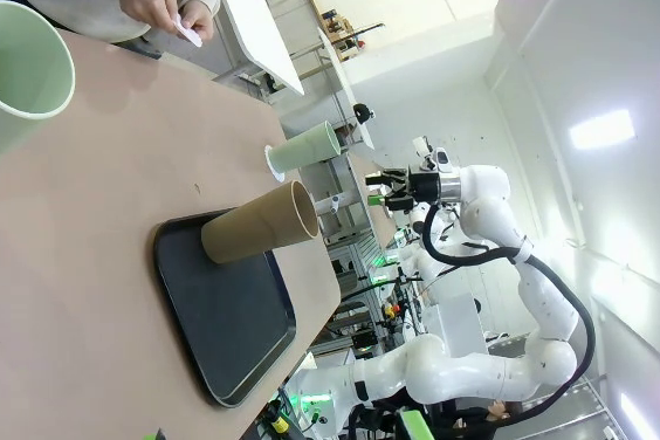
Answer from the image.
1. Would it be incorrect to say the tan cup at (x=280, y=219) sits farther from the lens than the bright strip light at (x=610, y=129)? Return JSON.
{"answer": "yes"}
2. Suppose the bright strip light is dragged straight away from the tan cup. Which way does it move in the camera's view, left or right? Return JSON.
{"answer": "right"}
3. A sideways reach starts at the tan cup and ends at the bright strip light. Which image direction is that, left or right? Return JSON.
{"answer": "right"}
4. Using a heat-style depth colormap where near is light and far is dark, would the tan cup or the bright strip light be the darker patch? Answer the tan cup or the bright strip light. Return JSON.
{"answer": "the bright strip light"}
